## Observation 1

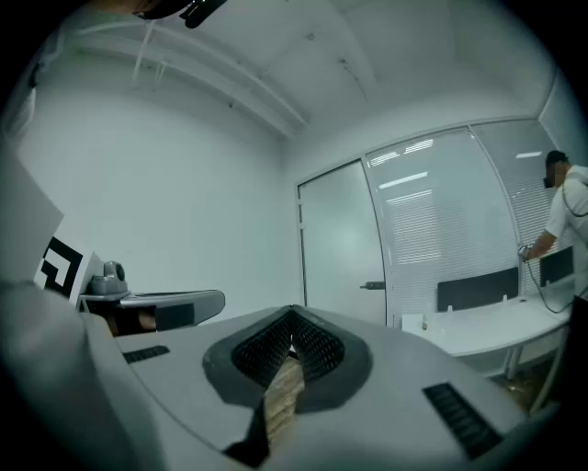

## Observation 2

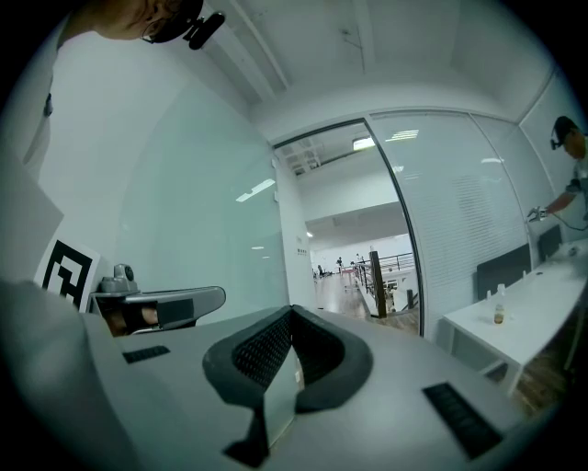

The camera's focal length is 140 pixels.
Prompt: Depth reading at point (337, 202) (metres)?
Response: 2.63

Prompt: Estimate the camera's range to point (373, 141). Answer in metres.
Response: 0.89

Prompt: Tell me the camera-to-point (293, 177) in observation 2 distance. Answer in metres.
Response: 2.88

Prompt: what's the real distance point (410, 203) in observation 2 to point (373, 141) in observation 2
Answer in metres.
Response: 0.58

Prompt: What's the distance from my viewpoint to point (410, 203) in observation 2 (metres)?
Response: 0.73

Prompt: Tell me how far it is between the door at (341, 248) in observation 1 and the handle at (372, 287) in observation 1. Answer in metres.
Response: 0.49

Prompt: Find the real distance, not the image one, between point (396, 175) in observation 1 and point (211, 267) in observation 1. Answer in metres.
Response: 1.94

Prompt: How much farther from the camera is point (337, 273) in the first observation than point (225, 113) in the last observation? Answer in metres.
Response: 0.59

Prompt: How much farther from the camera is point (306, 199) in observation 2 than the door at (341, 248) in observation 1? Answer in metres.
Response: 1.46

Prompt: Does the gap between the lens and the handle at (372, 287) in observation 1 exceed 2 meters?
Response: No.

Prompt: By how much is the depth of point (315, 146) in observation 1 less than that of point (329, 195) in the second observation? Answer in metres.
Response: 0.93

